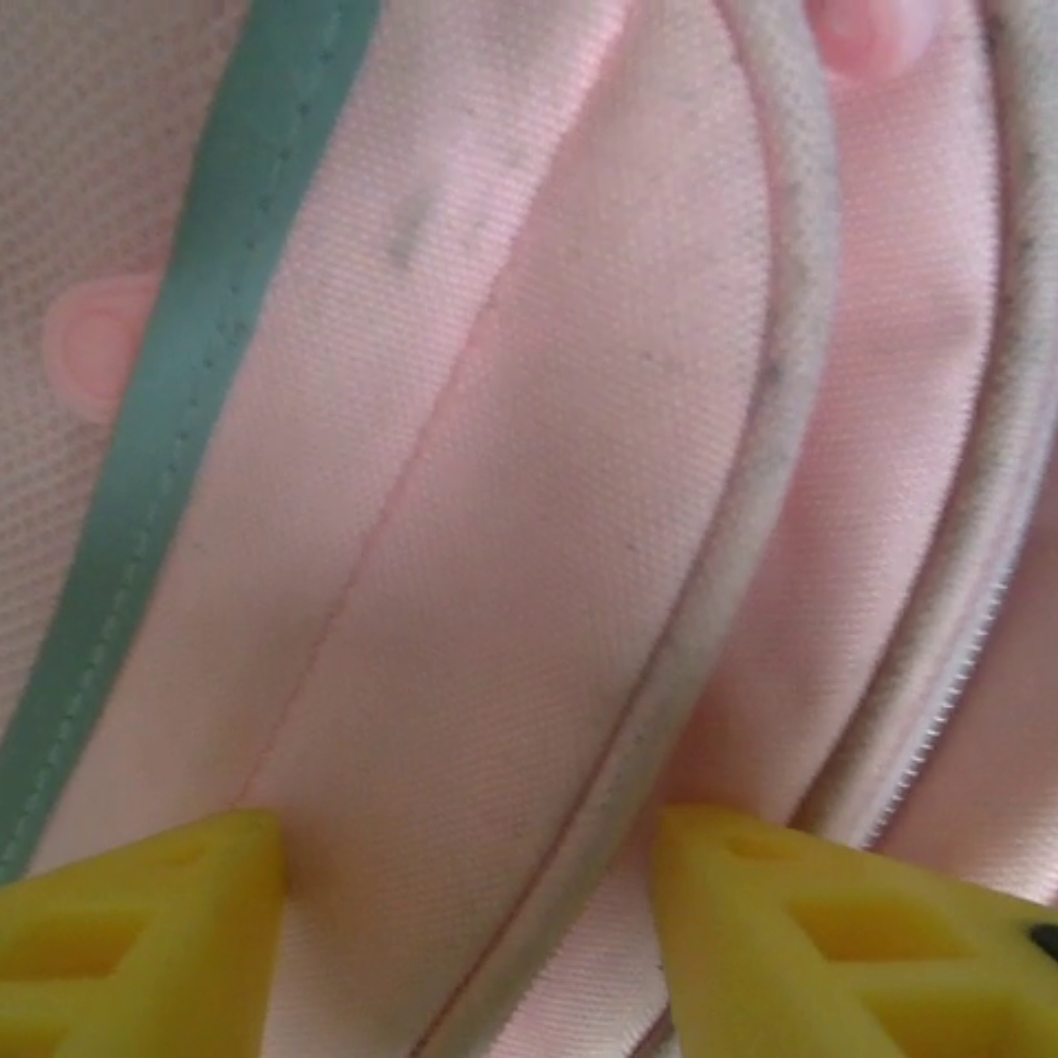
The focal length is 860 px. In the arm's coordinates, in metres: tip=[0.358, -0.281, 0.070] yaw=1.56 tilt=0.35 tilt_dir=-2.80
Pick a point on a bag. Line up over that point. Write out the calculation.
Bag: pixel (660, 364)
Where the gripper would land: (467, 844)
Gap right in the image ~ 0.019 m
Gap up in the image ~ 0.050 m
Image right, in the arm's axes = (cos(yaw), sin(yaw)) = (cos(1.56), sin(1.56)) = (0.011, 1.000)
Image up, in the arm's axes = (-sin(yaw), cos(yaw)) = (-1.000, 0.011)
Move = gap right * image right + gap up * image up = 0.019 * (0.011, 1.000) + 0.050 * (-1.000, 0.011) = (-0.050, 0.020) m
Target = tip + move = (0.358, -0.281) + (-0.050, 0.020) = (0.308, -0.261) m
Length of the move = sqrt((-0.050)**2 + 0.020**2) = 0.054 m
Lined up before the move (within 0.02 m)? 0.054 >= 0.02, so no
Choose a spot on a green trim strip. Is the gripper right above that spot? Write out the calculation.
Green trim strip: pixel (283, 89)
Where the gripper would land: (467, 844)
Gap right in the image ~ -0.013 m
Gap up in the image ~ 0.075 m
Image right, in the arm's axes = (cos(yaw), sin(yaw)) = (cos(1.56), sin(1.56)) = (0.011, 1.000)
Image up, in the arm's axes = (-sin(yaw), cos(yaw)) = (-1.000, 0.011)
Move = gap right * image right + gap up * image up = -0.013 * (0.011, 1.000) + 0.075 * (-1.000, 0.011) = (-0.075, -0.012) m
Target = tip + move = (0.358, -0.281) + (-0.075, -0.012) = (0.283, -0.293) m
Length of the move = sqrt((-0.075)**2 + (-0.012)**2) = 0.076 m
Lined up (within 0.02 m)? 0.076 >= 0.02, so no
